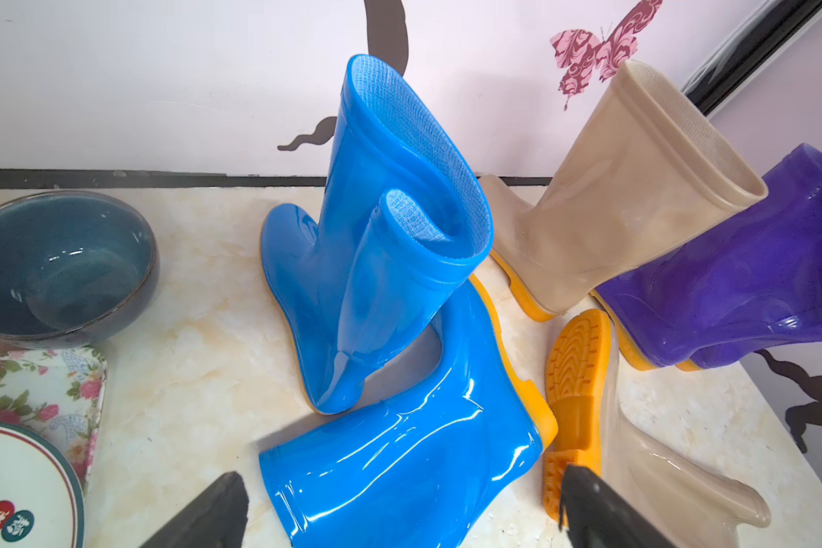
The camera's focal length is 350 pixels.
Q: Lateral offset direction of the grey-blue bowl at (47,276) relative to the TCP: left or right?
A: left
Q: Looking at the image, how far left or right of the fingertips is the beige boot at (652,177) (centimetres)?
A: right by 23 cm
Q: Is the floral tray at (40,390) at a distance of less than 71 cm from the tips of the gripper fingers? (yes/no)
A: yes
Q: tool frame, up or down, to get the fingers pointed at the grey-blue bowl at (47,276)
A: down
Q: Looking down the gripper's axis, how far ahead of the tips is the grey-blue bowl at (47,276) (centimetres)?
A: 23 cm
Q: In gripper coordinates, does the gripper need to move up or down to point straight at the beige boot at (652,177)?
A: up
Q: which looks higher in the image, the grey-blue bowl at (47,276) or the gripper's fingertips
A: the grey-blue bowl at (47,276)
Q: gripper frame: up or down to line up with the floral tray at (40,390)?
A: down
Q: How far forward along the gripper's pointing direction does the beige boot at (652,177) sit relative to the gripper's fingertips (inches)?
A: 10 in
